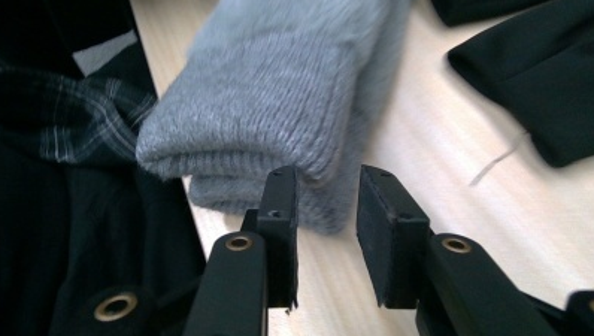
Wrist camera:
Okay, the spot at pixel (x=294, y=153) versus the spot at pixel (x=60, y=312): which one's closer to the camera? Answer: Between the spot at pixel (x=294, y=153) and the spot at pixel (x=60, y=312), the lens is nearest to the spot at pixel (x=294, y=153).
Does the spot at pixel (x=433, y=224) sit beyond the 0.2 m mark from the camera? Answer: No.
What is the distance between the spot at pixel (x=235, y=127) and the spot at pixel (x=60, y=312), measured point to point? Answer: Straight-line distance, the spot at pixel (x=235, y=127) to the spot at pixel (x=60, y=312): 0.209 m.
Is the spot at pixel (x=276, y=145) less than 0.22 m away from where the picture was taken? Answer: Yes.
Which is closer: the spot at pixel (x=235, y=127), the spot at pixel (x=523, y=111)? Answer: Between the spot at pixel (x=523, y=111) and the spot at pixel (x=235, y=127), the nearer to the camera turns out to be the spot at pixel (x=235, y=127).
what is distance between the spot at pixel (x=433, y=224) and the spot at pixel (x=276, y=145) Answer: A straight line from the spot at pixel (x=433, y=224) to the spot at pixel (x=276, y=145) would be 0.093 m long.
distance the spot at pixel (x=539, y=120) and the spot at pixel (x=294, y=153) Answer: Straight-line distance, the spot at pixel (x=539, y=120) to the spot at pixel (x=294, y=153): 0.129 m.
